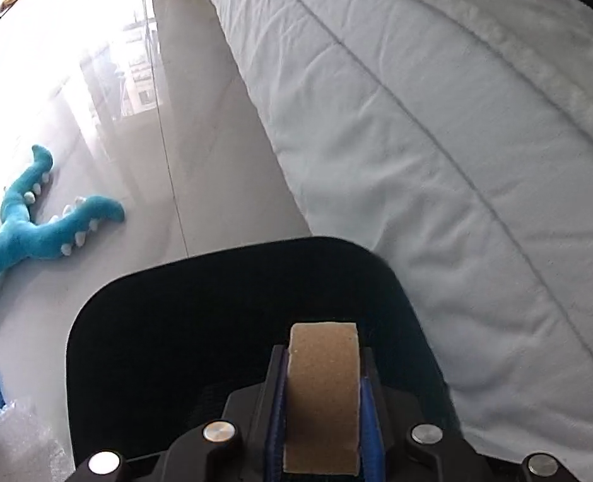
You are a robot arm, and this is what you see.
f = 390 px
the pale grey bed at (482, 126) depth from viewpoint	15.8cm.
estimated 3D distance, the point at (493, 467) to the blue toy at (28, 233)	64.8cm.
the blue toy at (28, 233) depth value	51.0cm.
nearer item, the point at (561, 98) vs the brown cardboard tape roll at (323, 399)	The brown cardboard tape roll at (323, 399).
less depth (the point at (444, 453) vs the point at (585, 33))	The point at (444, 453).
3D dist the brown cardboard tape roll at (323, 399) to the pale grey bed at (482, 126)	13.8cm.
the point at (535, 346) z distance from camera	13.7cm.
